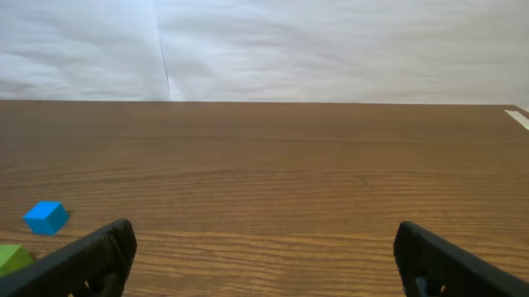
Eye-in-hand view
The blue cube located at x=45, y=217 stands 27 millimetres high.
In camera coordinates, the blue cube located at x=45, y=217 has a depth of 299 millimetres.
